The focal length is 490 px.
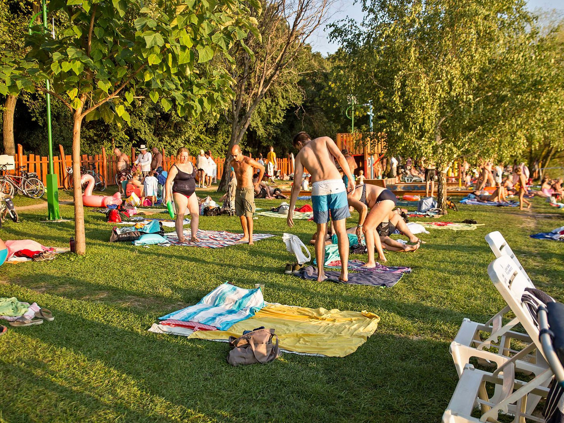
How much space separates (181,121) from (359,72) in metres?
16.4

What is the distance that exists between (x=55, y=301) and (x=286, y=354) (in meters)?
3.06

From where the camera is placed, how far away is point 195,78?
7879mm

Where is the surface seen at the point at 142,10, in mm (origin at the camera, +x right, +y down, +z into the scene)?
(-1753, -2525, 6344)

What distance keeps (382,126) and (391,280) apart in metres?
9.17

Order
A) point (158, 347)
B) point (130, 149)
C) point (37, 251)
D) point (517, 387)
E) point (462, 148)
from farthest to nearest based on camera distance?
1. point (130, 149)
2. point (462, 148)
3. point (37, 251)
4. point (158, 347)
5. point (517, 387)

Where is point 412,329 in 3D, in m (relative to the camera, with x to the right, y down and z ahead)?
(1.30, 1.18, 4.77)

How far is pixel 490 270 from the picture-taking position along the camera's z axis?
2.63 m

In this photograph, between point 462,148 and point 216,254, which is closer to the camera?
point 216,254

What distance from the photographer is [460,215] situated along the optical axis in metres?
15.1

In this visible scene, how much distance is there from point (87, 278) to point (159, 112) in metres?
23.8

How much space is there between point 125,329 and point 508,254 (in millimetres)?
3647

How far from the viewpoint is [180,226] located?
382 inches

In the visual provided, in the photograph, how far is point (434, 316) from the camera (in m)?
5.13

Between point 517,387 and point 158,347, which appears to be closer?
point 517,387

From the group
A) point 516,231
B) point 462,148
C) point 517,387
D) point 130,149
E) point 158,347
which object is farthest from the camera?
point 130,149

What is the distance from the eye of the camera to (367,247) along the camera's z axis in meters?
7.60

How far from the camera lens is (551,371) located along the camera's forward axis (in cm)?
208

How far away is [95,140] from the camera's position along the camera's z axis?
27984mm

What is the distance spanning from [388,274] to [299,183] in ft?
6.08

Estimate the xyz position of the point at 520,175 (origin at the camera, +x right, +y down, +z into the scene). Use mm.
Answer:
(8544, -1276, 17149)

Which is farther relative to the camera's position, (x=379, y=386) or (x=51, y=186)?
(x=51, y=186)

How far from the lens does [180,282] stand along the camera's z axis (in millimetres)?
6693
